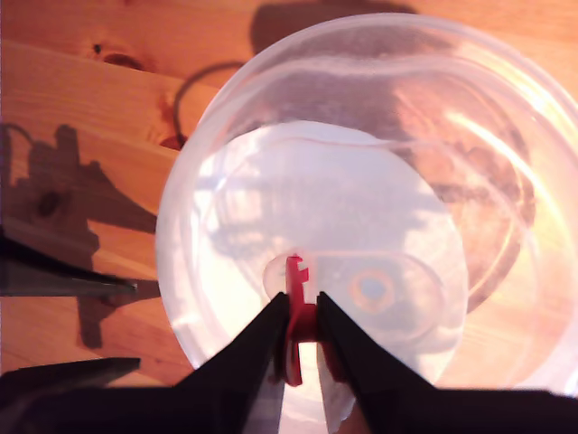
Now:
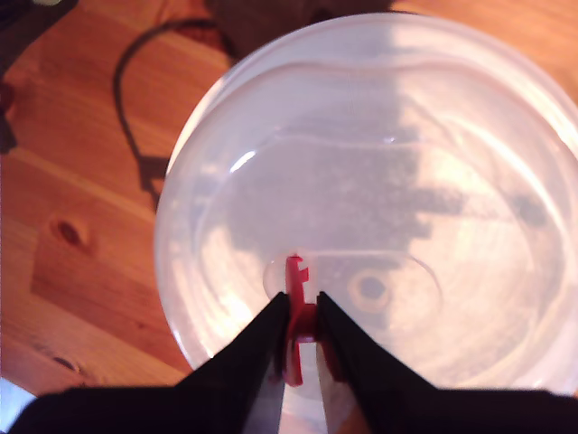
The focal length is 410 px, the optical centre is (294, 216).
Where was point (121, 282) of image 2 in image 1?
[141, 328]
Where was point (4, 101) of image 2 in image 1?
[52, 206]
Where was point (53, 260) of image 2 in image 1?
[91, 318]
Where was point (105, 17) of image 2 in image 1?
[115, 143]
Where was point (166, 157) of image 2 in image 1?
hidden
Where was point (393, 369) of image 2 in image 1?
on the gripper
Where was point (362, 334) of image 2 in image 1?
on the gripper
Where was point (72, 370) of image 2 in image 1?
hidden
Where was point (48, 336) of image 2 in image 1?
hidden
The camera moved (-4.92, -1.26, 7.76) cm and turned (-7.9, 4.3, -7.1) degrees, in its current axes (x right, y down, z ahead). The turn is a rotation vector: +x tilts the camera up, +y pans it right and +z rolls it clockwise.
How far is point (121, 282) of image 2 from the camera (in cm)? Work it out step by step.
Same point in image 1: (141, 328)
Lens distortion: small
Without the rotation = (141, 328) rotated by (7.9, -4.3, 7.1) degrees = (100, 250)
Shift in y = 250 − 282 = -32 px
Pixels from centre = 250 − 216 = 34 px
Depth = (focal length × move down − pixels from centre × move ahead) / shift = (410 × (-1.26) − 34 × 7.76) / (-32) = (-516.6 − 263.84) / (-32) = -780.44 / (-32) = 24.4 cm
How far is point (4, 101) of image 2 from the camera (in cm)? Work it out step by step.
Same point in image 1: (52, 206)
Lens distortion: small
Without the rotation = (52, 206) rotated by (7.9, -4.3, 7.1) degrees = (10, 113)
Shift in y = 113 − 101 = 12 px
Pixels from centre = 113 − 216 = -103 px
Depth = (focal length × move down − pixels from centre × move ahead) / shift = (410 × (-1.26) − (-103) × 7.76) / 12 = (-516.6 − (-799.28)) / 12 = 282.68 / 12 = 23.6 cm
